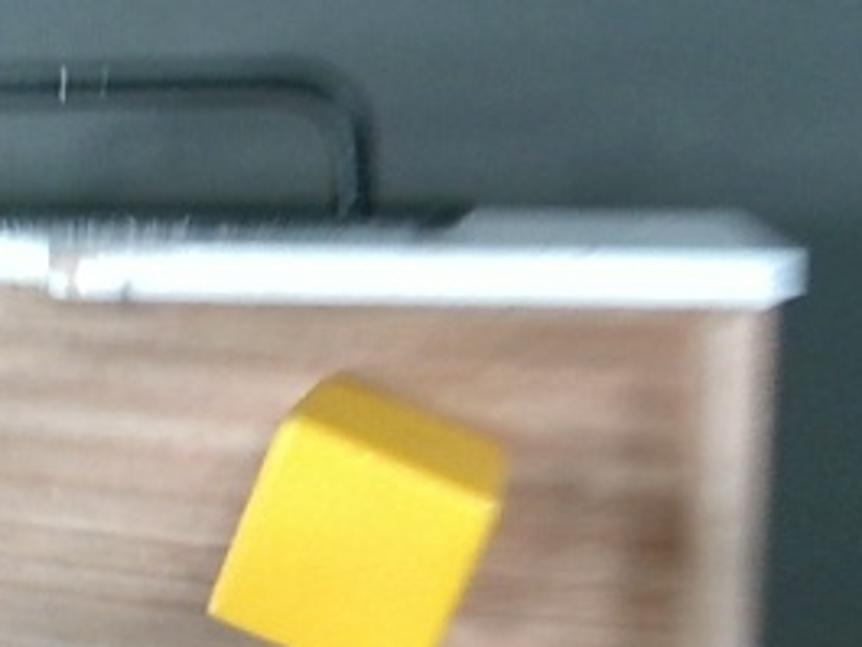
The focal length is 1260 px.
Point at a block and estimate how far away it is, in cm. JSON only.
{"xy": [359, 534], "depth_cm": 26.5}
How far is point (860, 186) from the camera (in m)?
0.39
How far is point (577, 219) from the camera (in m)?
0.40
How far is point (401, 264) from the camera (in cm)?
23.6
